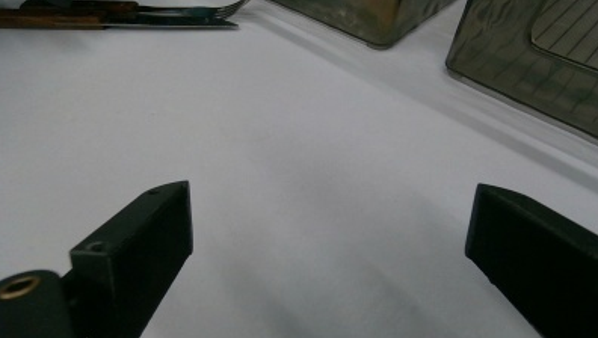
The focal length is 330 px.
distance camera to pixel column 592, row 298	6.1 cm
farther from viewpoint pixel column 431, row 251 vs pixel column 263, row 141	pixel column 263, row 141
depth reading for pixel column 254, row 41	23.2 cm
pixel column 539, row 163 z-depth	15.4 cm
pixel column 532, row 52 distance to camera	15.8 cm
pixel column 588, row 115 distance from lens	15.7 cm
